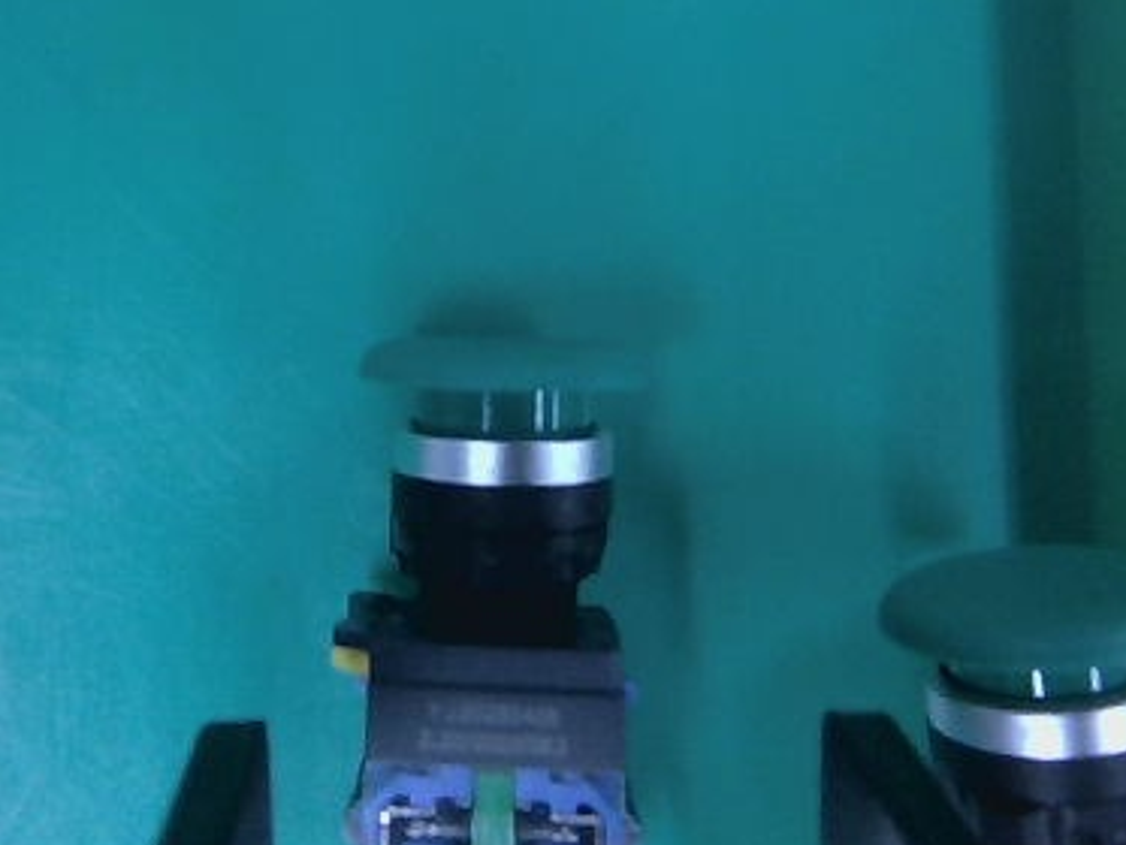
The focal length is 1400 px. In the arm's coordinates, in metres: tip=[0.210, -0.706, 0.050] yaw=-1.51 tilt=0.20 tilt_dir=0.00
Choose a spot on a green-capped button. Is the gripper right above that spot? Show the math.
Green-capped button: at (490, 716)
Spot straight below the gripper: (534, 766)
Error right in the picture: about -0.005 m
Error up in the picture: about 0.005 m
Picture right, in the arm's axes = (cos(yaw), sin(yaw)) = (cos(-1.51), sin(-1.51)) = (0.061, -0.998)
Picture up, in the arm's axes = (-sin(yaw), cos(yaw)) = (0.998, 0.061)
Move = error right * picture right + error up * picture up = -0.005 * (0.061, -0.998) + 0.005 * (0.998, 0.061) = (0.005, 0.005) m
Goal = tip + move = (0.210, -0.706) + (0.005, 0.005) = (0.215, -0.701) m
Length of the move = sqrt(0.005^2 + 0.005^2) = 0.007 m
Lined up (within 0.02 m)? 0.007 < 0.02, so yes
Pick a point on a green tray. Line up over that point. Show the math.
Green tray: at (70, 158)
Spot straight below the gripper: (534, 766)
Error right in the picture: about -0.064 m
Error up in the picture: about 0.083 m
Picture right, in the arm's axes = (cos(yaw), sin(yaw)) = (cos(-1.51), sin(-1.51)) = (0.061, -0.998)
Picture up, in the arm's axes = (-sin(yaw), cos(yaw)) = (0.998, 0.061)
Move = error right * picture right + error up * picture up = -0.064 * (0.061, -0.998) + 0.083 * (0.998, 0.061) = (0.079, 0.069) m
Goal = tip + move = (0.210, -0.706) + (0.079, 0.069) = (0.289, -0.637) m
Length of the move = sqrt(0.079^2 + 0.069^2) = 0.105 m
Already lined up (within 0.02 m)? 0.105 >= 0.02, so no
